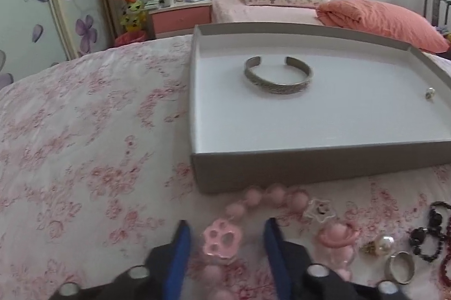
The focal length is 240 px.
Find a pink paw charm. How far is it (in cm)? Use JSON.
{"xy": [223, 237], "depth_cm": 12.0}
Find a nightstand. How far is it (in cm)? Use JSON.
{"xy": [175, 21], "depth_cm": 153.6}
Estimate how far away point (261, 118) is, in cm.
18.3
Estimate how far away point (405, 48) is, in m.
0.263
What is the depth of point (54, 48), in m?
0.927
